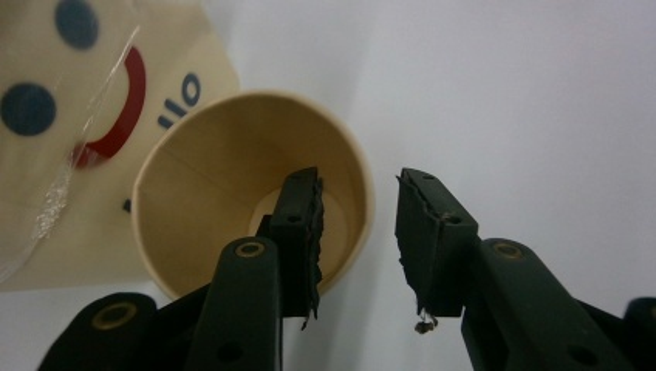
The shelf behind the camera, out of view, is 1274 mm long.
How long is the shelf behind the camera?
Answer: 1274 mm
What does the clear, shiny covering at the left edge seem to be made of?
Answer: It seems to be made of thin clear plastic.
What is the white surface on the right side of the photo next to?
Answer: The white surface is next to the tan cup, which sits to its left.
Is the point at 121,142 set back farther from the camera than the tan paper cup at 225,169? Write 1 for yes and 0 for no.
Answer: 0
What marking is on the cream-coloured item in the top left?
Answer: A smiley face with blue eyes and a red mouth
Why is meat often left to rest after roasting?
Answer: Resting lets the juices settle back through the meat so it stays moist when cut.
